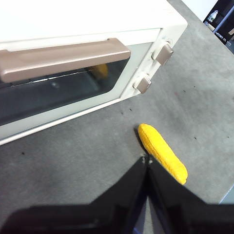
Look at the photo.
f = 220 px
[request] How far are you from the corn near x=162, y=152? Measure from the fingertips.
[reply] 0.278 m
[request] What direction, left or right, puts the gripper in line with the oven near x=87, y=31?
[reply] left
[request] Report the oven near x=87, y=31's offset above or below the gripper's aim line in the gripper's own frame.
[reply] up 0.074 m
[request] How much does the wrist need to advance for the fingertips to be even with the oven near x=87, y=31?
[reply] 0.132 m
